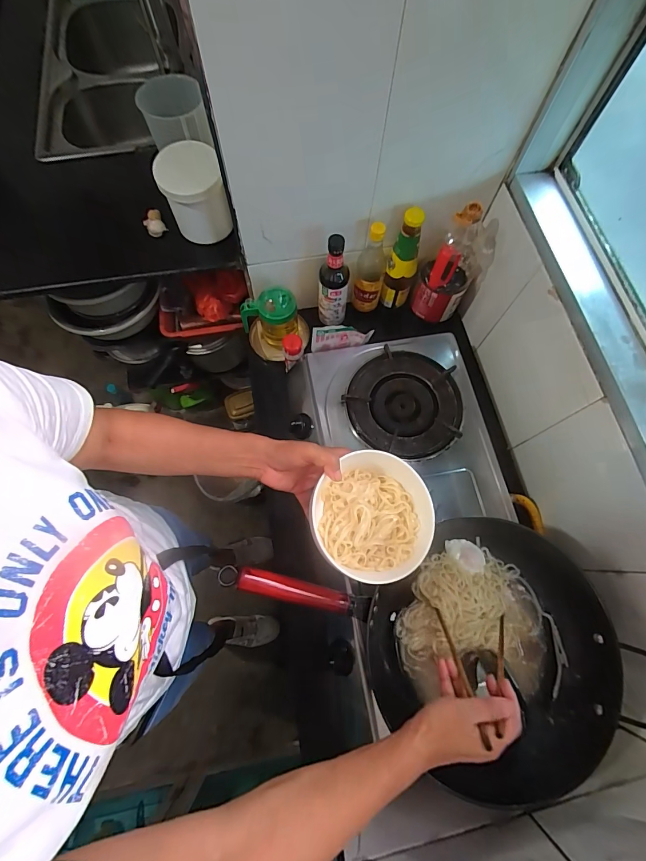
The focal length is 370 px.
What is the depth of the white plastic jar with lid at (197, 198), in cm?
75.5
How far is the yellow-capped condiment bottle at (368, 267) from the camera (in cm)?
81.9
